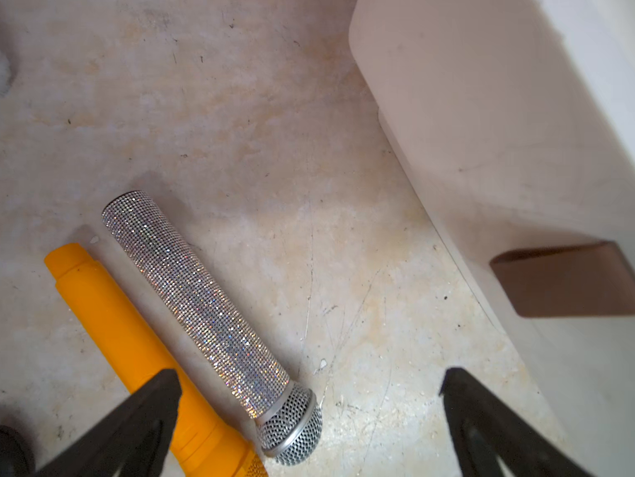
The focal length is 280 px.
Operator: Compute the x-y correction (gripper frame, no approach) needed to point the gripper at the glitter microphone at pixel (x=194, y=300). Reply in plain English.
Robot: Move the gripper 87 mm to the left and 54 mm down.
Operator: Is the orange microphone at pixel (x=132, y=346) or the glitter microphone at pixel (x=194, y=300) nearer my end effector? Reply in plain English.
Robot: Closer one's the glitter microphone.
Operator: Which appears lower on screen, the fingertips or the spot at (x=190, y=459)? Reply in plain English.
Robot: The spot at (x=190, y=459) is lower in the 2D image.
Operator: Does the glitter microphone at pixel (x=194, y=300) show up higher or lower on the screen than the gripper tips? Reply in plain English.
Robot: The glitter microphone at pixel (x=194, y=300) is higher in the photo.
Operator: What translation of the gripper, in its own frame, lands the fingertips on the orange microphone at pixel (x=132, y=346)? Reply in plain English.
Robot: In the end effector's own frame, reaching the orange microphone at pixel (x=132, y=346) takes a move of 129 mm to the left, 77 mm down and 81 mm forward.
